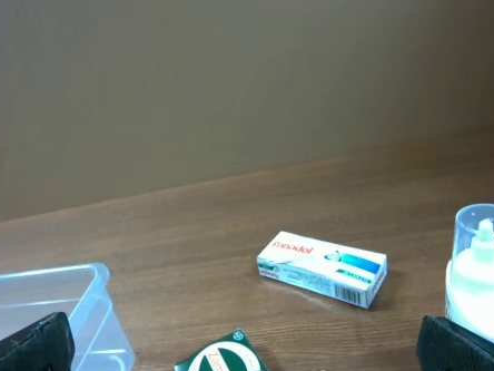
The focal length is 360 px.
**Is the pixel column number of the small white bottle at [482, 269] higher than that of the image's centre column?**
yes

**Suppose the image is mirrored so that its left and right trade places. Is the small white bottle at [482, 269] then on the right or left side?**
left

